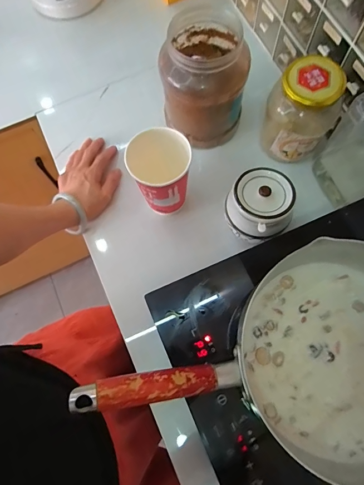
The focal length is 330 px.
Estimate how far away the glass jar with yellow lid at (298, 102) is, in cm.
51.1
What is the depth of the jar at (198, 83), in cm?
53.4
